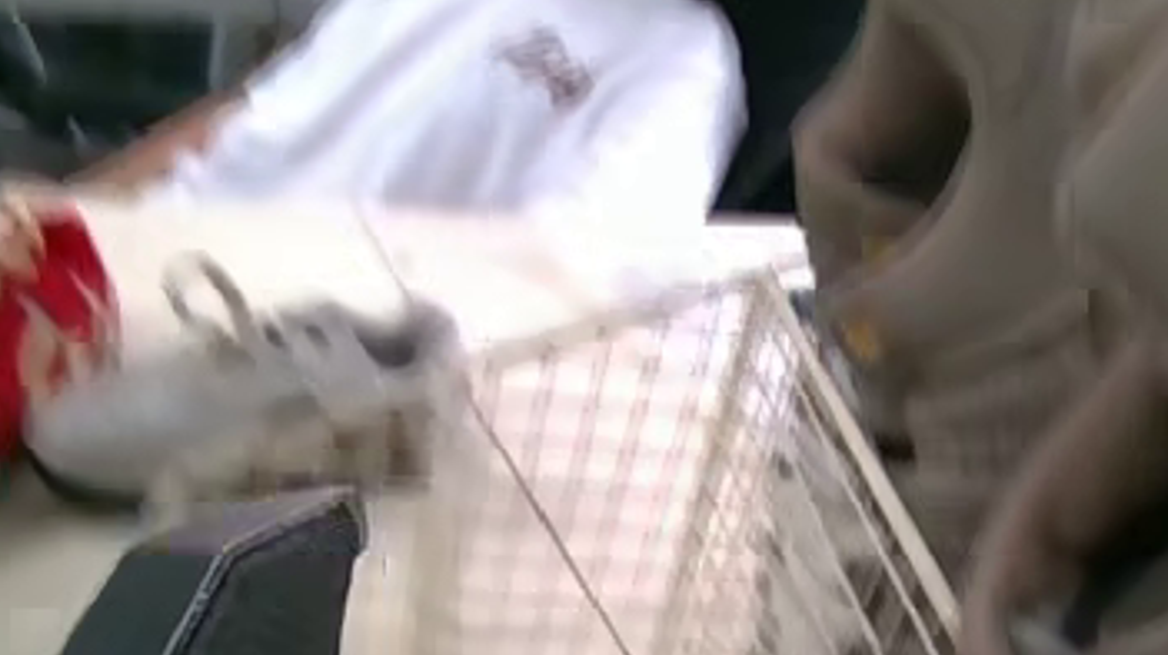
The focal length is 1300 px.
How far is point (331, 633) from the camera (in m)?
0.095
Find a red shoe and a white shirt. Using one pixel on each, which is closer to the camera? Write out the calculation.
Red shoe: pixel (18, 300), depth ≈ 48.5 cm
White shirt: pixel (484, 78), depth ≈ 92.9 cm
Comparison: 48.5 < 92.9
Answer: red shoe
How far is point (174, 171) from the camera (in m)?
0.911
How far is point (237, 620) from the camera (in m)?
0.076
